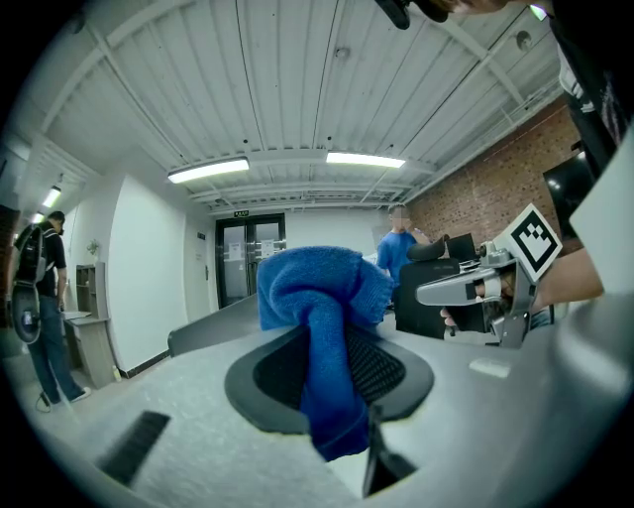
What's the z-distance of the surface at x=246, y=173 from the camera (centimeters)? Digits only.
233.6
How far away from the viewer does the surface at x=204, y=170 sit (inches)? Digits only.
57.5
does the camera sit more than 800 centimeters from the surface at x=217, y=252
No
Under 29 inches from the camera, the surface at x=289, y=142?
No
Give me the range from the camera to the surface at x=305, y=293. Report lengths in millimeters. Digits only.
94
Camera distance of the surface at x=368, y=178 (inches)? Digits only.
115.7
